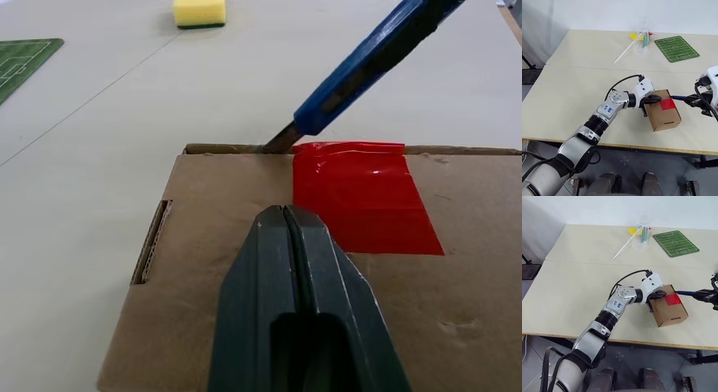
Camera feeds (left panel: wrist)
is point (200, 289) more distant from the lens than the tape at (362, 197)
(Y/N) N
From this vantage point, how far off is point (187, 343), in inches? 3.0 in
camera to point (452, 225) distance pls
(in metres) 0.105 m
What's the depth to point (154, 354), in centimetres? 7.6 cm
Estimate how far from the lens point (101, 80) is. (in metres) 0.303 m
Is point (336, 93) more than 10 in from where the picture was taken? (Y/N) N
